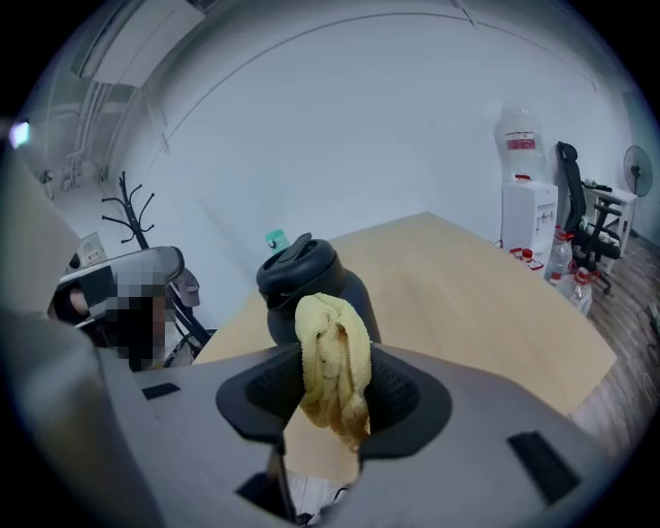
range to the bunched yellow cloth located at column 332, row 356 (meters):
0.095
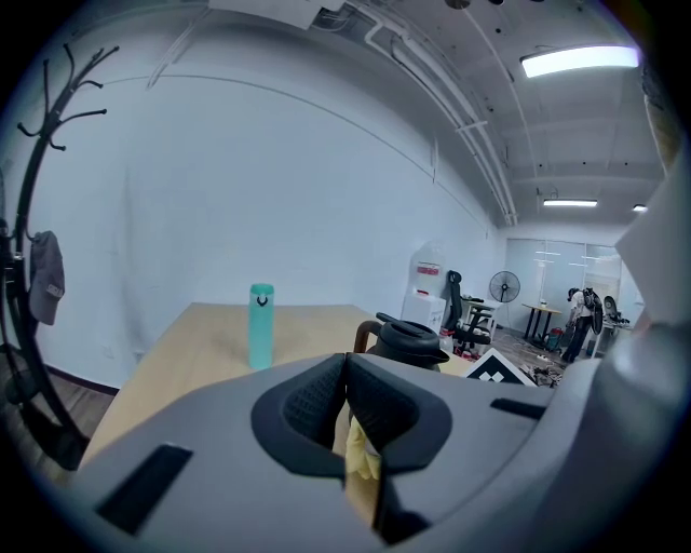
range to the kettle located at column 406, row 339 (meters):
0.213
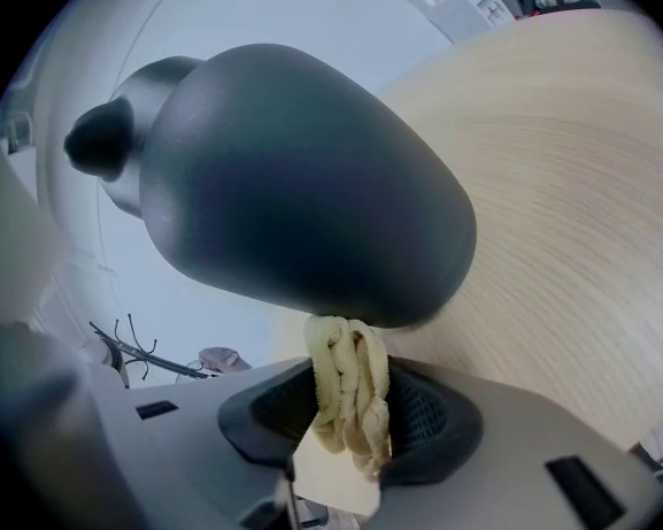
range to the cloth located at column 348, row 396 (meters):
0.094
